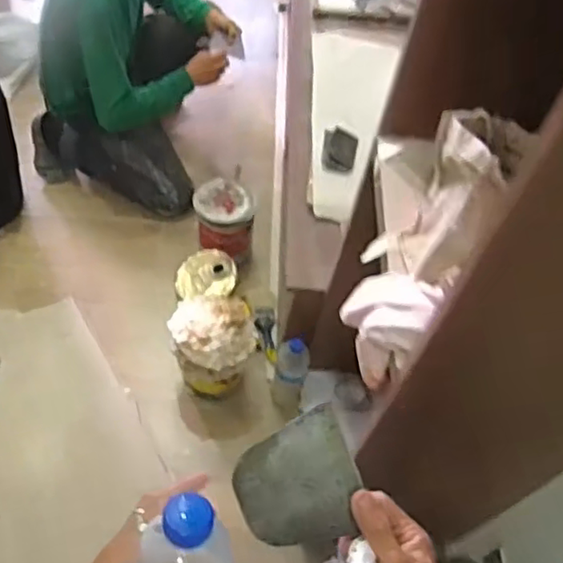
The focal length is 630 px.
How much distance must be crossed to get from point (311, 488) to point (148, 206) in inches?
58.17

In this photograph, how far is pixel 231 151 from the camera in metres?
2.100

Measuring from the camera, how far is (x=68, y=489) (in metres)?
1.388

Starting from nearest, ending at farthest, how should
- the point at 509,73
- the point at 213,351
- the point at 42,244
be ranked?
the point at 509,73 → the point at 213,351 → the point at 42,244

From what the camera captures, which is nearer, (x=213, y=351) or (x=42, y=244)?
(x=213, y=351)

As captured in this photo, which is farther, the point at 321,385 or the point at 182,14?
the point at 182,14

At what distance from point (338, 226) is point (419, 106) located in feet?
1.838

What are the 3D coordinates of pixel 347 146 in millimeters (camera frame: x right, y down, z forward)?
(143, -305, 1537)

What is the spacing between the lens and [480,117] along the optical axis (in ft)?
2.663

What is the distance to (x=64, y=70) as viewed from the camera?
5.603 feet

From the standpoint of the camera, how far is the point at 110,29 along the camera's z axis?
164.1cm

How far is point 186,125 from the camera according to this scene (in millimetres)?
2093

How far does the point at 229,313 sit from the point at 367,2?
38.64 inches

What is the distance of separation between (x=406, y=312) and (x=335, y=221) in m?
0.730

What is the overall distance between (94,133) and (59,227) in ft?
0.933

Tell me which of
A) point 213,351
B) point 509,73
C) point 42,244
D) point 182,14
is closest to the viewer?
point 509,73

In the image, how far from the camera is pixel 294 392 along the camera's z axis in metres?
1.566

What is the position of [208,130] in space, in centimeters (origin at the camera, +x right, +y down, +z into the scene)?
(-24.6, -48.1, 209.4)

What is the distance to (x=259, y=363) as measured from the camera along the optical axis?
5.437 ft

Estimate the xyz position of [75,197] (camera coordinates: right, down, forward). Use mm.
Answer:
(-613, -244, 1849)

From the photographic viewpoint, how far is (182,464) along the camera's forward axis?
1523 mm

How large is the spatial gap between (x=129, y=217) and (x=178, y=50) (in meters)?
0.546
